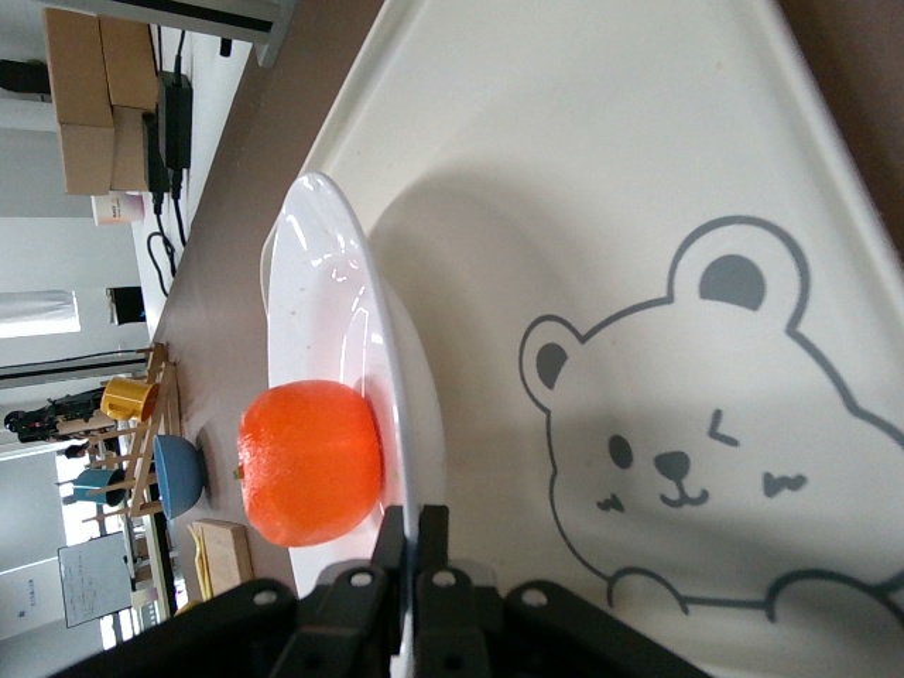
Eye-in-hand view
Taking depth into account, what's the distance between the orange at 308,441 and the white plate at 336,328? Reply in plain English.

The straight-line distance between the orange at 308,441 and the white plate at 336,328 is 6.4 centimetres.

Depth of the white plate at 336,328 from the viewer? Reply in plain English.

The z-distance from the camera to the white plate at 336,328 is 27.2 centimetres.

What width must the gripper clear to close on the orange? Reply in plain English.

The span of the orange from edge to edge is 6.0 centimetres.

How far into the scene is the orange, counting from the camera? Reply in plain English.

Seen from the camera, the orange lies at a depth of 23.0 centimetres.

